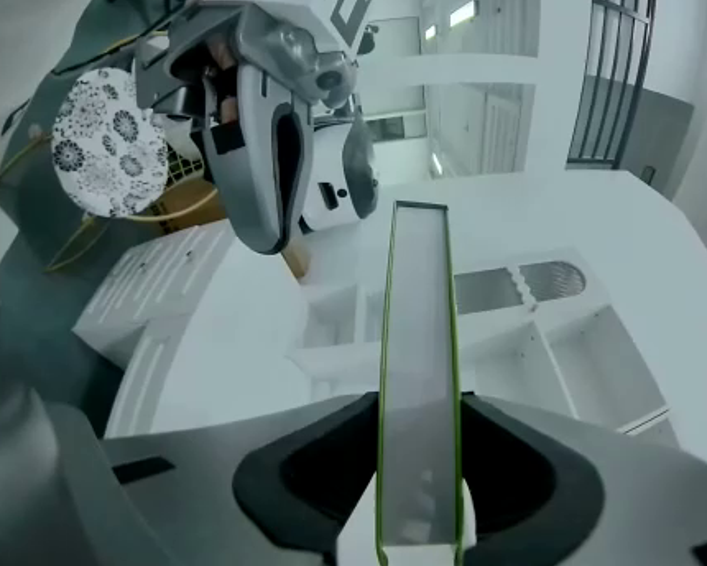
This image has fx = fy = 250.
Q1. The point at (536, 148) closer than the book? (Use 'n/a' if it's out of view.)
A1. nope

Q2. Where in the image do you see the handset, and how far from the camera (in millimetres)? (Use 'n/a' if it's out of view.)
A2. n/a

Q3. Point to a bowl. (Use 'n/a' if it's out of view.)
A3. n/a

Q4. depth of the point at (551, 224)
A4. 1123 mm

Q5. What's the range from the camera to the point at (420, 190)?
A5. 1706 mm

